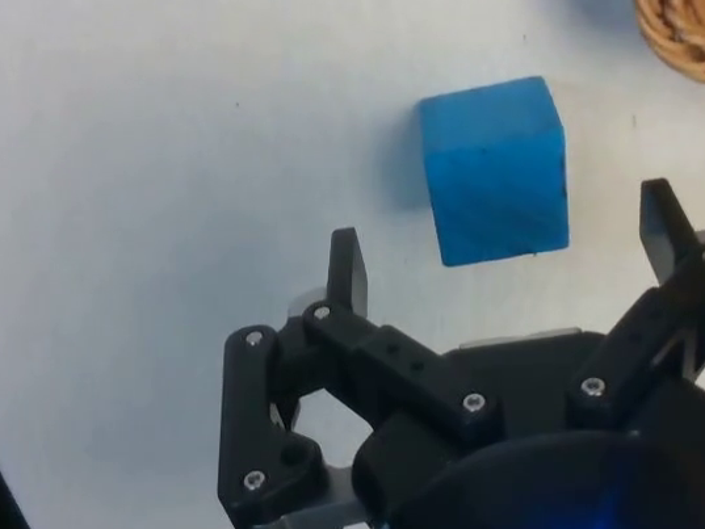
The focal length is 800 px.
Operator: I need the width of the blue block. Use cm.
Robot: Width-wise, the blue block comes in at 4.8 centimeters.
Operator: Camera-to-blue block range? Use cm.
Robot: In this image, the depth of the blue block is roughly 28.1 centimeters.
